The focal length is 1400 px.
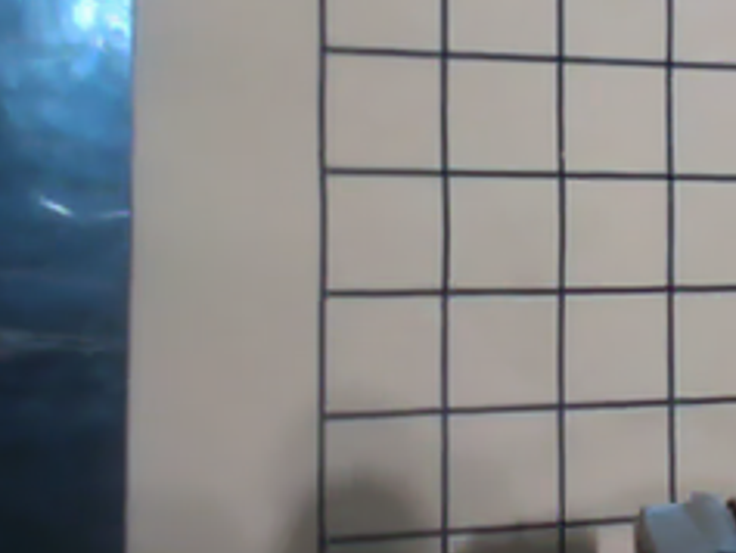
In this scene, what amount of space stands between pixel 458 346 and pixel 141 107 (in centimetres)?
7.3

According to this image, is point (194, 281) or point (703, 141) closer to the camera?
point (194, 281)

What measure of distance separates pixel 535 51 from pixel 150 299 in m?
0.087

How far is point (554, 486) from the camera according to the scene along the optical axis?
272 mm

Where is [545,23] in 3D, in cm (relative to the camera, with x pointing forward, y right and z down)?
(27.0, 3.4, -4.9)

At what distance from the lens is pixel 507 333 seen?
0.883 feet

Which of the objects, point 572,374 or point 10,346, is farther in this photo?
point 572,374

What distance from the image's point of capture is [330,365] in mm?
260

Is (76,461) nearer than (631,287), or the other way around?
(76,461)

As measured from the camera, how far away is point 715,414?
11.06 inches

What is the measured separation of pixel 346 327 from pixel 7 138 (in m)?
0.068

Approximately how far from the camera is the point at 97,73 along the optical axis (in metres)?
0.249

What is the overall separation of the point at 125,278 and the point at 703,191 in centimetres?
11.5

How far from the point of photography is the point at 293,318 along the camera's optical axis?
25.9 centimetres

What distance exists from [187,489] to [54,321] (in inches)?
1.48

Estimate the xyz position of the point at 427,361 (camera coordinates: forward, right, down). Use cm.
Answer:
(26.5, 1.1, 1.6)

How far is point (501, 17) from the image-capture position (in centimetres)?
26.8

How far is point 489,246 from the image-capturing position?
0.879 ft

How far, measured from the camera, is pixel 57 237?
24.8 centimetres

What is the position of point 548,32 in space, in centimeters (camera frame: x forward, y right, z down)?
(27.1, 3.5, -4.8)
